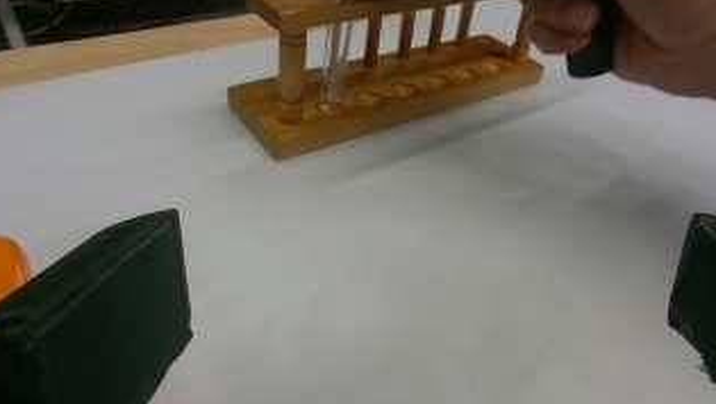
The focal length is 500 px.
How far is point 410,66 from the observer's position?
36.7cm

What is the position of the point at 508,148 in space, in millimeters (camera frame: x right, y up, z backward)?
(99, 35, -323)

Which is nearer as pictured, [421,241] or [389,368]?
[389,368]

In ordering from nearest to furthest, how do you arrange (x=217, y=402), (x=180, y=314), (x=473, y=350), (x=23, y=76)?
(x=180, y=314), (x=217, y=402), (x=473, y=350), (x=23, y=76)

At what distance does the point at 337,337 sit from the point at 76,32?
1902mm

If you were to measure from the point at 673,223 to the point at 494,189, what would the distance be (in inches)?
4.25

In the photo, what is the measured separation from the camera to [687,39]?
8.31 inches

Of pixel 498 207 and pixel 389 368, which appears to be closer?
pixel 389 368

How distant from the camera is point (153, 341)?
78 mm

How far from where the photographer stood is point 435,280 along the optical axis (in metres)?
0.232

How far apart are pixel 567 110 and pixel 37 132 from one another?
35.4 centimetres

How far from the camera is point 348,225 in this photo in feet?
0.835

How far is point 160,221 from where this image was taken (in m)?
0.080

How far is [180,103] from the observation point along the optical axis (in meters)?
0.326

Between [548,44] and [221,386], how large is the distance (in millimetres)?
217

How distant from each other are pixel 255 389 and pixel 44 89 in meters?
0.254

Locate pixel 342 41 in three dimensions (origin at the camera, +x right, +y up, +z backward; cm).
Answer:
(-0.9, 9.0, -28.0)

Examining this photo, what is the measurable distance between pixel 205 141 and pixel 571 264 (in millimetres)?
216

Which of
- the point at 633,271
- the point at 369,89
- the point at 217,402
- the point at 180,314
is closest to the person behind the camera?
the point at 180,314

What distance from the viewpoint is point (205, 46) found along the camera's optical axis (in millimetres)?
436

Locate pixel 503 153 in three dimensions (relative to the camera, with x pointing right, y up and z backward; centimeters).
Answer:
(9.5, 3.2, -32.0)

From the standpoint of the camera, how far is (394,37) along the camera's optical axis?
0.441 metres

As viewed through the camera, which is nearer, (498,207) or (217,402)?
(217,402)
